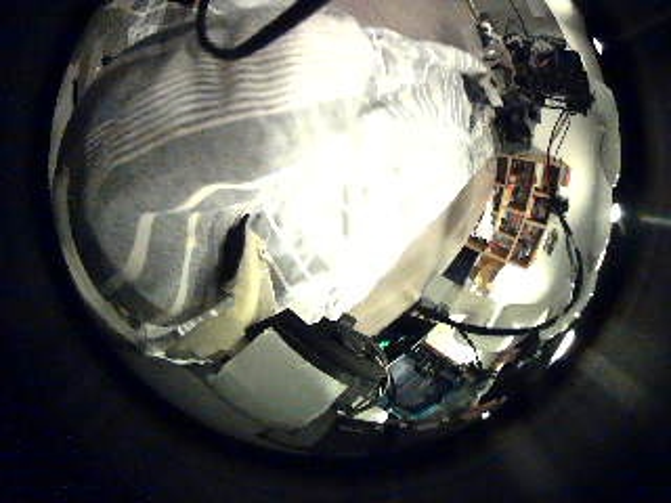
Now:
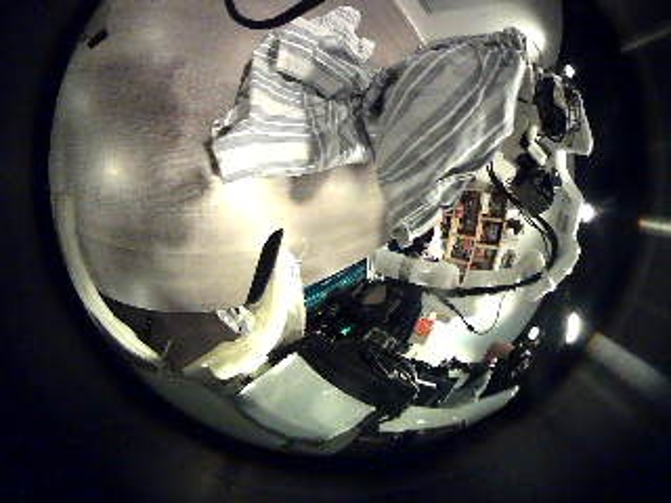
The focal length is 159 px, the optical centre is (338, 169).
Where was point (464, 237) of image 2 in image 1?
[514, 212]
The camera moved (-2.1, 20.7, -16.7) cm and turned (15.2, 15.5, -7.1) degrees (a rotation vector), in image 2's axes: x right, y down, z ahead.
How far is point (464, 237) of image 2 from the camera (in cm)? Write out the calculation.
Same point in image 1: (514, 212)
Lens distortion: too large to triangulate
Depth by eye ≈ 174.2 cm
